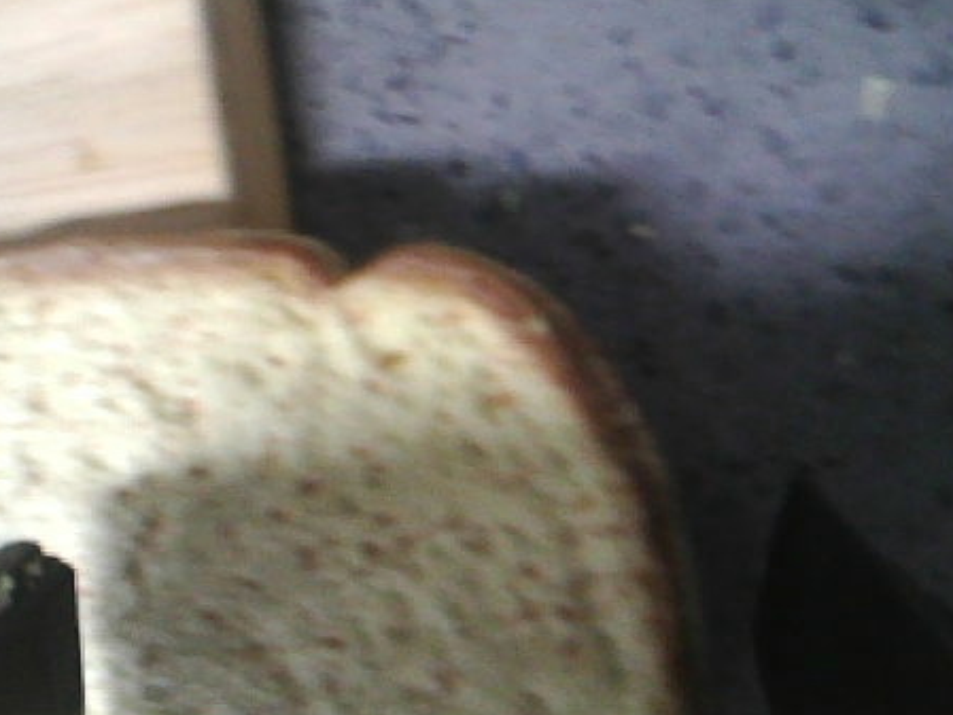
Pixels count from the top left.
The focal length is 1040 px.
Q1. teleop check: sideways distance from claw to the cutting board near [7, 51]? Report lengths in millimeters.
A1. 60 millimeters to the left

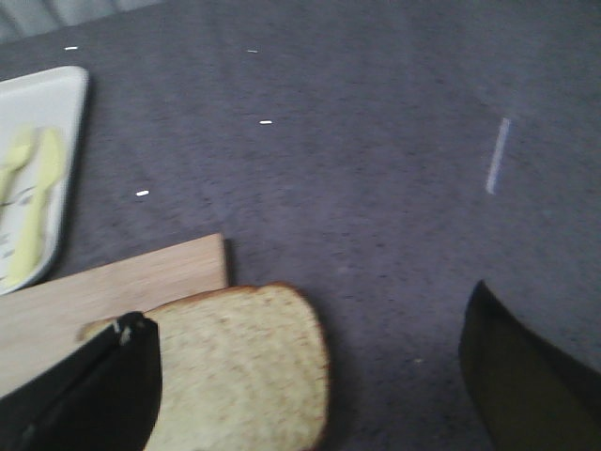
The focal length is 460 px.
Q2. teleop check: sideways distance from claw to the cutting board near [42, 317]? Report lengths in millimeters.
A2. 178 millimeters to the left

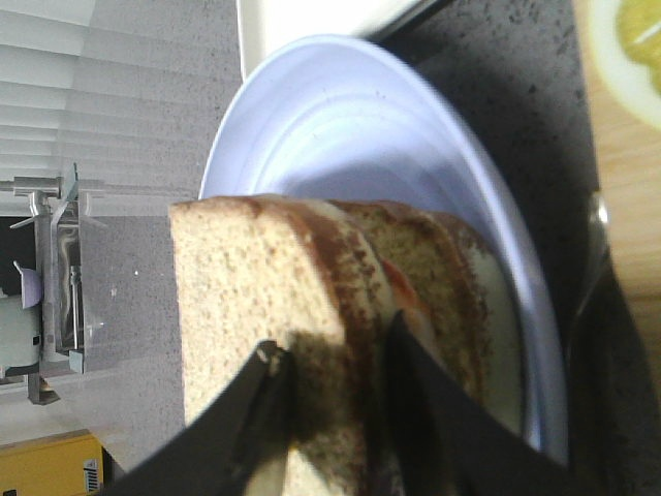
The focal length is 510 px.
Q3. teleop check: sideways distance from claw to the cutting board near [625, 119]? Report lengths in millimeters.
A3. 55 millimeters to the right

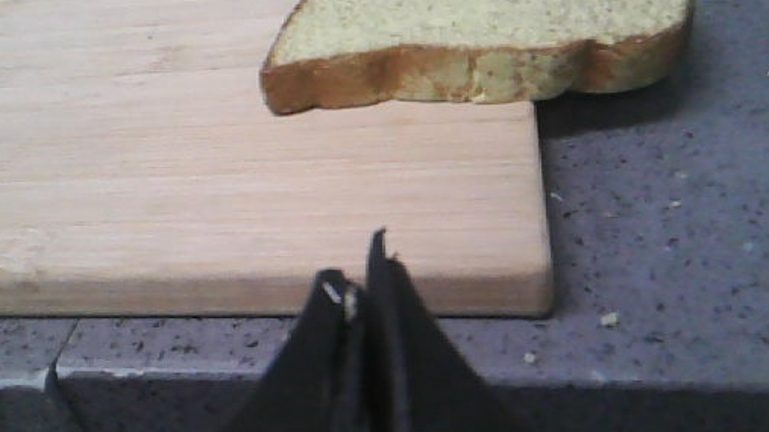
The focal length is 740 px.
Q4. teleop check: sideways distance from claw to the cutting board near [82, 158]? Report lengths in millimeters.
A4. 93 millimeters to the left

